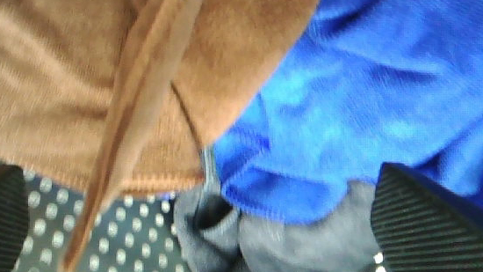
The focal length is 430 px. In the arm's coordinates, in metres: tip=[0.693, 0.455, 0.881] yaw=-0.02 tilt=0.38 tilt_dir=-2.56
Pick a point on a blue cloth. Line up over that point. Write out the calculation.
Blue cloth: pixel (360, 84)
Going straight down, the gripper lands at: (242, 93)
Error right in the image ≈ 0.042 m
Error up in the image ≈ 0.003 m
Image right, in the arm's axes = (cos(yaw), sin(yaw)) = (cos(-0.02), sin(-0.02)) = (1.000, -0.020)
Image up, in the arm's axes = (-sin(yaw), cos(yaw)) = (0.020, 1.000)
Move = error right × image right + error up × image up = 0.042 × (1.000, -0.020) + 0.003 × (0.020, 1.000) = (0.042, 0.002) m
Goal = tip + move = (0.693, 0.455) + (0.042, 0.002) = (0.735, 0.457) m
Length of the move = √(0.042² + 0.002²) = 0.042 m
Lined up before the move (within 0.02 m)? 0.042 ≥ 0.02, so no
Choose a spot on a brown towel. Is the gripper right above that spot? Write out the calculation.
Brown towel: pixel (54, 21)
Going straight down, the gripper lands at: (242, 93)
Error right in the image ≈ -0.081 m
Error up in the image ≈ 0.014 m
Image right, in the arm's axes = (cos(yaw), sin(yaw)) = (cos(-0.02), sin(-0.02)) = (1.000, -0.020)
Image up, in the arm's axes = (-sin(yaw), cos(yaw)) = (0.020, 1.000)
Move = error right × image right + error up × image up = -0.081 × (1.000, -0.020) + 0.014 × (0.020, 1.000) = (-0.081, 0.016) m
Goal = tip + move = (0.693, 0.455) + (-0.081, 0.016) = (0.612, 0.471) m
Length of the move = √((-0.081)² + 0.016²) = 0.083 m
Lined up (within 0.02 m)? 0.083 ≥ 0.02, so no
